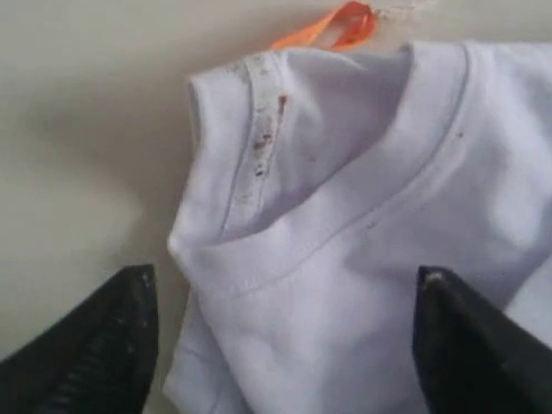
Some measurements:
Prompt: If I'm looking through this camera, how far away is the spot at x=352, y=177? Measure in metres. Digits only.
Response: 0.172

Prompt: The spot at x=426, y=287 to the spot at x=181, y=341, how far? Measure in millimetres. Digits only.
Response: 91

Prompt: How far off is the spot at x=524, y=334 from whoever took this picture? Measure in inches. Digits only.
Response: 3.6

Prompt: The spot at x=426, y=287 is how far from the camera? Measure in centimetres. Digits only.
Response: 11.1

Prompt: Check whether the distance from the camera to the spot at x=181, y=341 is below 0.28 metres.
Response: Yes

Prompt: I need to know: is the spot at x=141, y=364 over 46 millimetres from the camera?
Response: Yes

